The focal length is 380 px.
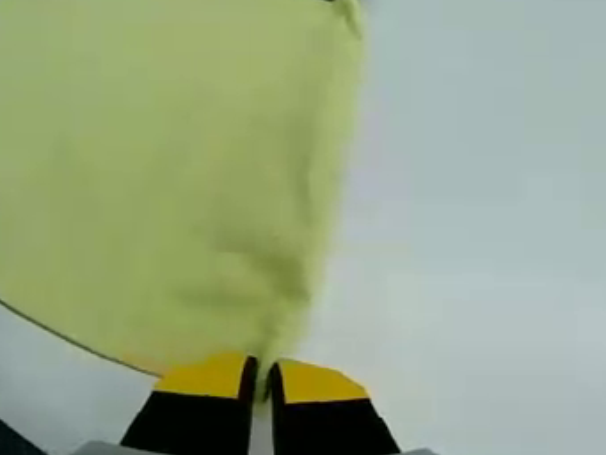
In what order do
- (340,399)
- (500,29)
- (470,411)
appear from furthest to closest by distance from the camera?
1. (500,29)
2. (470,411)
3. (340,399)

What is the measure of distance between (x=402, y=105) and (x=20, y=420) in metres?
0.226

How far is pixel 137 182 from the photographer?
0.151 m

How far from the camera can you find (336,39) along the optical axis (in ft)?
0.653

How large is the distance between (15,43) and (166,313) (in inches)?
9.67

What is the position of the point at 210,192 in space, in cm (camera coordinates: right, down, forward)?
(-3.8, -1.4, 15.1)

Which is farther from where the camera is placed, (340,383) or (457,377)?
(457,377)

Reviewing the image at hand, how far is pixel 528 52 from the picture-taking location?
21.4 centimetres

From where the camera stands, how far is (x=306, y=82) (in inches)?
7.14

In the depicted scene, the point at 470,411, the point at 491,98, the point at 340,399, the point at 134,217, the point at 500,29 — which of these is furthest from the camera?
the point at 500,29

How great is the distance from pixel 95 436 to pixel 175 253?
0.261 ft

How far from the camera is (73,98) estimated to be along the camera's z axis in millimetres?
171

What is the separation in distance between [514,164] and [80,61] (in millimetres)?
256

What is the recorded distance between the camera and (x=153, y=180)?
0.152 meters

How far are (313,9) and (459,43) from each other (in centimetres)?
9.9

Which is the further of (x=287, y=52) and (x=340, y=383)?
(x=287, y=52)

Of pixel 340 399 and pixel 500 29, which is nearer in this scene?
pixel 340 399

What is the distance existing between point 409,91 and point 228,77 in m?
0.096

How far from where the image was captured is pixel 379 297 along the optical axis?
0.137 meters

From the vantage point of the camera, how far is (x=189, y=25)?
0.657 feet

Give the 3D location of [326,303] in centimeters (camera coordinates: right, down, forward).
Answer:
(0.9, 2.8, 13.6)

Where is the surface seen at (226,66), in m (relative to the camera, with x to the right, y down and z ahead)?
(-0.040, -0.086, 0.184)

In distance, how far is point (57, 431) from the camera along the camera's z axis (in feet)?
0.342
